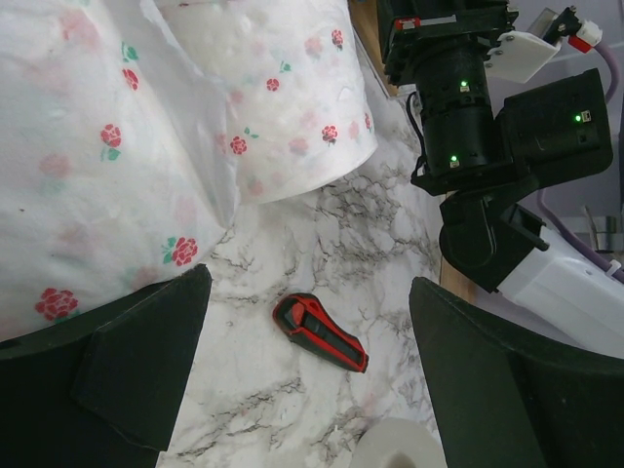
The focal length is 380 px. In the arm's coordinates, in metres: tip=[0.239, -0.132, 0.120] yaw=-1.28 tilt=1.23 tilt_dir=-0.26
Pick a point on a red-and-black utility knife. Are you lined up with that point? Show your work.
Red-and-black utility knife: pixel (299, 314)
Where the gripper would land if lowered vertically: (138, 279)
Offset right in the picture ~ 0.130 m
Offset up in the picture ~ -0.033 m
Picture right, in the arm's axes = (cos(yaw), sin(yaw)) = (cos(-1.28), sin(-1.28)) = (0.287, -0.958)
Picture up, in the arm's axes = (-sin(yaw), cos(yaw)) = (0.958, 0.287)
Move = offset right * picture right + offset up * picture up = 0.130 * (0.287, -0.958) + (-0.033) * (0.958, 0.287) = (0.006, -0.134) m
New position = tip + move = (0.239, -0.132) + (0.006, -0.134) = (0.245, -0.266) m
Length of the move = sqrt(0.006**2 + (-0.134)**2) = 0.134 m
Lined up (within 0.02 m)? 0.134 >= 0.02, so no
